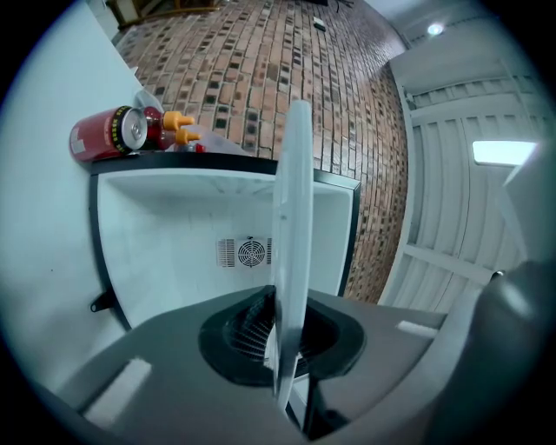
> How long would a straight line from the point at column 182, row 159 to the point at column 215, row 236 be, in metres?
0.252
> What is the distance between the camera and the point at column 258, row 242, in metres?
0.385
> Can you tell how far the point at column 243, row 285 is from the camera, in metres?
0.392
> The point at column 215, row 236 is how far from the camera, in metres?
0.342
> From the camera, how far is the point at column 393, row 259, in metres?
1.048
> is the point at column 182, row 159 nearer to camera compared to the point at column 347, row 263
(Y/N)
Y
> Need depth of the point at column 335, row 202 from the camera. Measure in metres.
0.244
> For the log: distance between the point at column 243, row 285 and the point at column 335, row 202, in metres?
0.363
